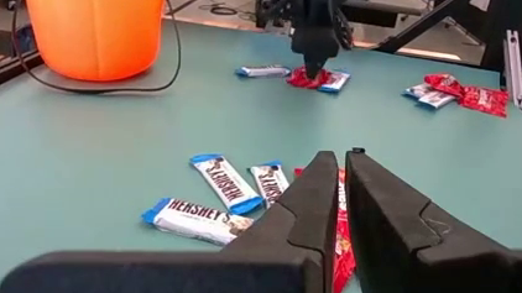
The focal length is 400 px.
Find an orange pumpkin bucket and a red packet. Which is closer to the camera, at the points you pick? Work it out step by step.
Orange pumpkin bucket: pixel (94, 0), depth: about 45.4 cm
Red packet: pixel (487, 100), depth: about 64.8 cm
Compare the depths: 45.4 < 64.8
Answer: orange pumpkin bucket
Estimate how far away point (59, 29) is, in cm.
47.0
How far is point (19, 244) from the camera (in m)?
0.27
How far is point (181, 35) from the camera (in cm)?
73.2
